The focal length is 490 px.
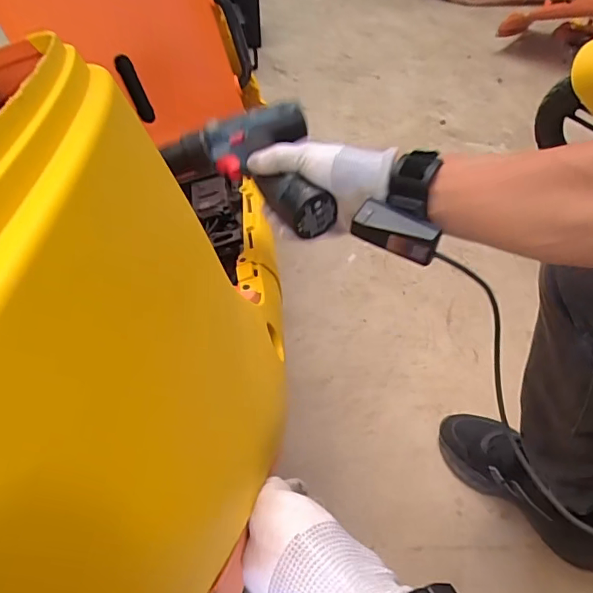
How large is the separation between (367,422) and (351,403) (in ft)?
0.139

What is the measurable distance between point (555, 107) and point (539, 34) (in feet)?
3.007

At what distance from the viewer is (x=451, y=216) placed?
1.318 ft

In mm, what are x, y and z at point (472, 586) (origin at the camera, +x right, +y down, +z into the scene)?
(235, 387, 646)

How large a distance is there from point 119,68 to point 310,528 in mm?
741

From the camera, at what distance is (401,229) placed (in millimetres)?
393

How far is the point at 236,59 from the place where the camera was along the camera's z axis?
2.603ft

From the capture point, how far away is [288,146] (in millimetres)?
461

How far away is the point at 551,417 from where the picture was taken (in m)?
0.557

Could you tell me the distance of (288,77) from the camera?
5.449 ft

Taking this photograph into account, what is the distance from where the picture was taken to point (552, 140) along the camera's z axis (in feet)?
3.579

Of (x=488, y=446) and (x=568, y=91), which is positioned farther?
(x=568, y=91)

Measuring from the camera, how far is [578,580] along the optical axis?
2.173 ft

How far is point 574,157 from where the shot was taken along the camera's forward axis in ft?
1.140

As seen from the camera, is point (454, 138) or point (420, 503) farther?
point (454, 138)

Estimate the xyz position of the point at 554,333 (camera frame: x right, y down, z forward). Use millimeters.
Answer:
(260, 37, 489)

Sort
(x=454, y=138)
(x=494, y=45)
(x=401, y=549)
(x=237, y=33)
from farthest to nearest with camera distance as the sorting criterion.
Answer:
(x=494, y=45), (x=454, y=138), (x=237, y=33), (x=401, y=549)

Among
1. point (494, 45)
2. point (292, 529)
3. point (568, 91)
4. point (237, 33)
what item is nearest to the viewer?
point (292, 529)

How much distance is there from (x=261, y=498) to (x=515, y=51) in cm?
188.3

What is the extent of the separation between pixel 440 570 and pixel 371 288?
0.510 metres

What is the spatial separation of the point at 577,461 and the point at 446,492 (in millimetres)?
231

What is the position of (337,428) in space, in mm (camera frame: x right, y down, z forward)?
(68, 216, 798)
